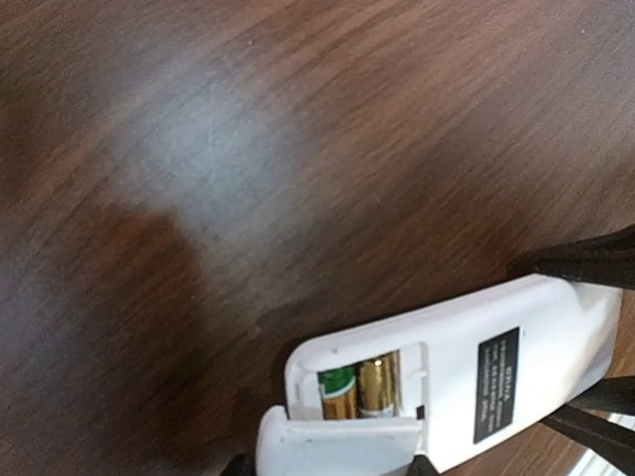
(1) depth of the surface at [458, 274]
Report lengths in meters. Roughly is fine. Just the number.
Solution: 0.13
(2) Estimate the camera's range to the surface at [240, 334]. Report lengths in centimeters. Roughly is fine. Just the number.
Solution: 10
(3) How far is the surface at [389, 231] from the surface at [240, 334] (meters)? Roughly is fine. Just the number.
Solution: 0.05
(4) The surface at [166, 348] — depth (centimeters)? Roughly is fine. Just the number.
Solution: 9
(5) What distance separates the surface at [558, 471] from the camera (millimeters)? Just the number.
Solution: 164
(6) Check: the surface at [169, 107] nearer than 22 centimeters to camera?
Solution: Yes.
